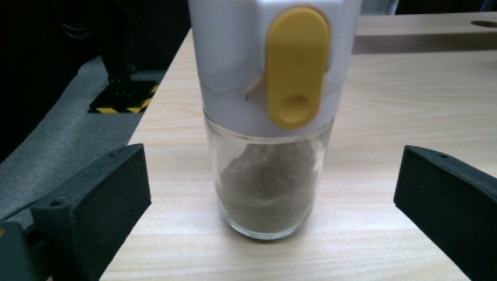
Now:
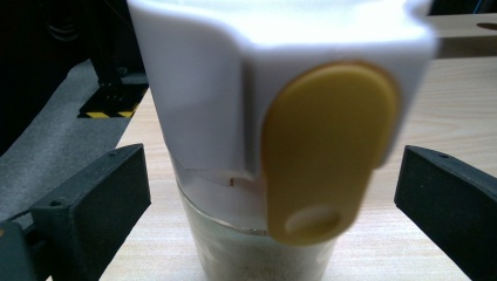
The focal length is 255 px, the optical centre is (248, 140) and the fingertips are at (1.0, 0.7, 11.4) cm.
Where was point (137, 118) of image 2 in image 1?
[157, 100]
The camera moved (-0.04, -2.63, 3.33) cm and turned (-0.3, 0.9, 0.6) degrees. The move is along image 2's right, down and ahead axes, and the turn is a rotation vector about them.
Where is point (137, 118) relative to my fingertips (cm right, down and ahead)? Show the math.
In image 1: (157, 100)
Lens distortion: small
Corrected for the turn = (157, 100) rotated by (0.3, -0.9, -0.6) degrees = (152, 99)
Parallax in y = 99 - 118 = -19 px
Pixels from centre = 99 - 140 = -41 px
Depth = (focal length * move down - pixels from centre * move ahead) / parallax = (255 * (-2.63) - (-41) * 3.33) / (-19) = (-670.65 - (-136.53)) / (-19) = -534.12 / (-19) = 28.1 cm
Right of the camera = (x - centre x) * depth / focal length = (137 - 248) * 28.1 / 255 = -12.2 cm
Down from the camera = (y - centre y) * depth / focal length = (118 - 140) * 28.1 / 255 = -2.4 cm
Offset = (right, down, depth) - fingertips = (-12.2, -2.4, 28.1) - (1.0, 0.7, 11.4) = (-13.2, -3.1, 16.7) cm
Would closing now pinch that exact spot? no
